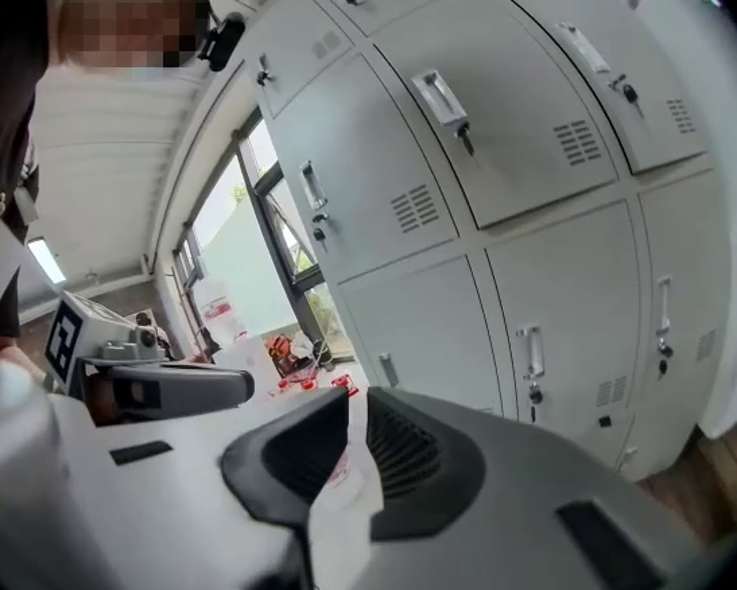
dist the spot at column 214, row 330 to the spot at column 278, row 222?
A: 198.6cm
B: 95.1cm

B: 95.1cm

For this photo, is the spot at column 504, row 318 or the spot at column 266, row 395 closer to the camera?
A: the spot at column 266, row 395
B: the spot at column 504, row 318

B: the spot at column 504, row 318

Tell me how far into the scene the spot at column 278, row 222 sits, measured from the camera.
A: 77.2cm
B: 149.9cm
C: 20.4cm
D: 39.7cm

B: 149.9cm

